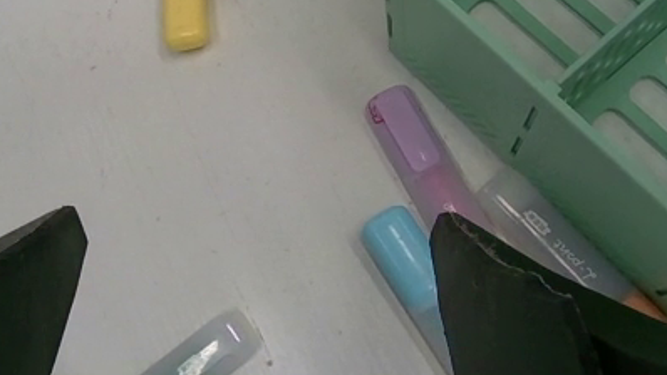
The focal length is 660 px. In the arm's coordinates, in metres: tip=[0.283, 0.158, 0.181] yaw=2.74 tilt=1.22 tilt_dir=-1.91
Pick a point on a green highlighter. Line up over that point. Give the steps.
Green highlighter: at (191, 370)
Going straight down, the gripper lands at: (326, 305)
Gap right in the image ≈ -0.060 m
Gap up in the image ≈ -0.029 m
Image right, in the arm's axes = (cos(yaw), sin(yaw)) = (cos(2.74), sin(2.74)) = (-0.920, 0.391)
Image up, in the arm's axes = (-sin(yaw), cos(yaw)) = (-0.391, -0.920)
Move = gap right × image right + gap up × image up = -0.060 × (-0.920, 0.391) + (-0.029) × (-0.391, -0.920) = (0.067, 0.003) m
New position = tip + move = (0.283, 0.158) + (0.067, 0.003) = (0.350, 0.161) m
Distance to move = √(0.067² + 0.003²) = 0.067 m
Already lined up (within 0.02 m)? 0.067 ≥ 0.02, so no
